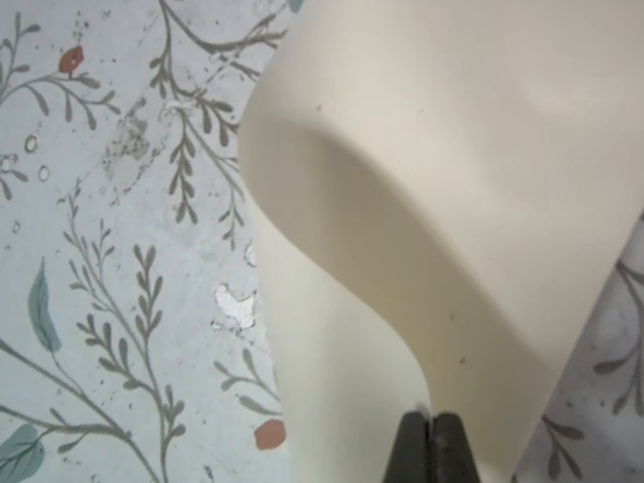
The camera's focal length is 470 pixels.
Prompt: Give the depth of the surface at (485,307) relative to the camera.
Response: 0.114 metres.

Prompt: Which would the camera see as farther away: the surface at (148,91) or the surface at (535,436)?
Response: The surface at (148,91).

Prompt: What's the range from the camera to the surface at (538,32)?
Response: 0.103 metres.

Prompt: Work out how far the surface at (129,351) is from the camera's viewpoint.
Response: 0.169 metres.

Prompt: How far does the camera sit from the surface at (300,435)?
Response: 0.139 metres.

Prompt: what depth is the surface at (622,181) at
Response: 0.097 metres.

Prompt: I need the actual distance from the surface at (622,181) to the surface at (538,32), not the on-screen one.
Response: 0.040 metres.

